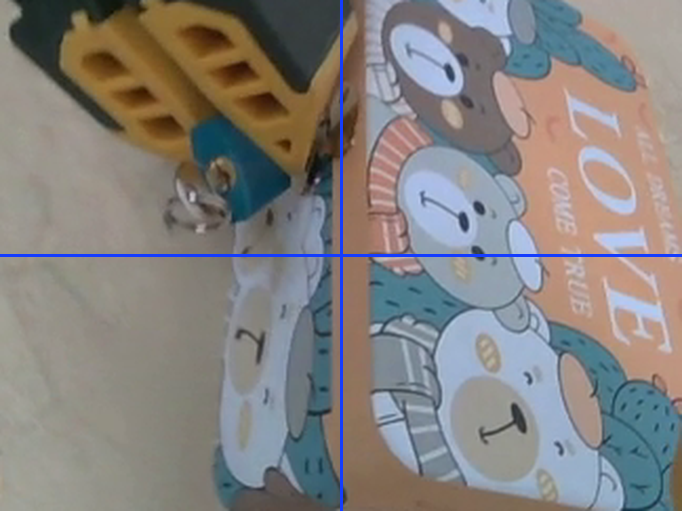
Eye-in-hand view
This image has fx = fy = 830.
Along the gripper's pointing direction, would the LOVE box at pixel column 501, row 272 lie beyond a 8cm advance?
yep
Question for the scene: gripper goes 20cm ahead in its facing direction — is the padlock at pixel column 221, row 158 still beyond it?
nope
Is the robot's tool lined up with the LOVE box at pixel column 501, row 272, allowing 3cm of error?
nope
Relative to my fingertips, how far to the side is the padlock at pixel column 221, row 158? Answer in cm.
2.6cm left
